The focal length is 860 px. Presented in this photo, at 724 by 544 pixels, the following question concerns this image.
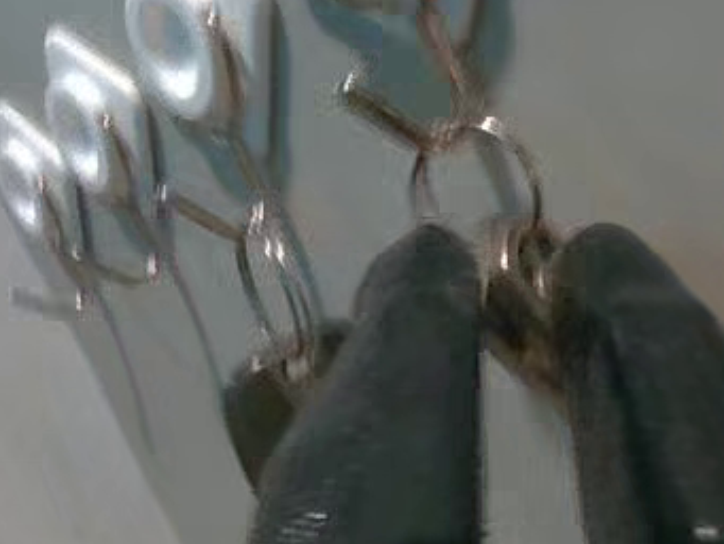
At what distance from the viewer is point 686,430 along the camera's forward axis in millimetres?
67

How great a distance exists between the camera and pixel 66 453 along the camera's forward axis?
396mm

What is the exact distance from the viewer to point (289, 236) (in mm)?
172

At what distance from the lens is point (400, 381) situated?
0.230 ft

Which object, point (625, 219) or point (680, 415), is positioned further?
point (625, 219)

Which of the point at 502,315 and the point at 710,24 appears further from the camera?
the point at 502,315

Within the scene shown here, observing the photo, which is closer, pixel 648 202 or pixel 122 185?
pixel 648 202

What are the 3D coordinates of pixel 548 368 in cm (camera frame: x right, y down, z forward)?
(2.4, 1.2, 10.7)

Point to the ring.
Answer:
(463, 166)

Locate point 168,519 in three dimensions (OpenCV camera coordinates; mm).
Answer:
(-67, 87, 318)

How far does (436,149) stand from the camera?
12.4 cm

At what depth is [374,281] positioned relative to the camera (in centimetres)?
9.4

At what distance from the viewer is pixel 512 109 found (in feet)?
0.361

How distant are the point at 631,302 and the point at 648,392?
0.015 metres

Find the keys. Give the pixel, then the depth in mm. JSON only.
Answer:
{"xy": [514, 266], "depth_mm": 110}

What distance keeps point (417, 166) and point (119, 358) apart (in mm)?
184

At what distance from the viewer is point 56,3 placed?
0.210m

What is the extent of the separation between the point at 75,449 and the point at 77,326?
9.5 centimetres

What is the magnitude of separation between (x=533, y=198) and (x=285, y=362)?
0.231 ft
